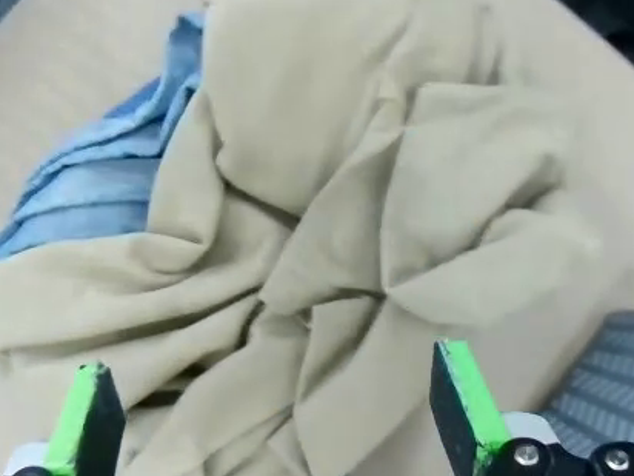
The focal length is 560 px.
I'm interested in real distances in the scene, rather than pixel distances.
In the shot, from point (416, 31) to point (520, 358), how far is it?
21.9cm

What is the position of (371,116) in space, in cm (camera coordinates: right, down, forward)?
(2.1, -4.8, 21.6)

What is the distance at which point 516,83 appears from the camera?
0.21m

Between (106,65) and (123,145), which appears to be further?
(106,65)

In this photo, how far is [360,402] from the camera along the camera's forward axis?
0.701 feet

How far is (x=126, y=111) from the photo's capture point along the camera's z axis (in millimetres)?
270

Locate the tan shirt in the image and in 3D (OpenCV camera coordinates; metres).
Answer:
(353, 231), at (0.014, -0.002, 0.220)

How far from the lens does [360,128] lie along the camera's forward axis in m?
0.22

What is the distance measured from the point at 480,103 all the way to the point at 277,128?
7.9 centimetres

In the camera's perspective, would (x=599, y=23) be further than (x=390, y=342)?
Yes

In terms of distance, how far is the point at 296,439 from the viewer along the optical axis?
21.7cm

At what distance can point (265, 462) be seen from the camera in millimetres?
218

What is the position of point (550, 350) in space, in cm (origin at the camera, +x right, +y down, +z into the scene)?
(14.8, 7.3, 33.1)

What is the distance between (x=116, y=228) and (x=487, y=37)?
0.19m

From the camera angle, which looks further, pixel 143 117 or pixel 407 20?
pixel 143 117

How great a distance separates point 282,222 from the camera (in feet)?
0.76

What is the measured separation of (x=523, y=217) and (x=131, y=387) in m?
0.17

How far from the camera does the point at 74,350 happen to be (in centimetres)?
23.3
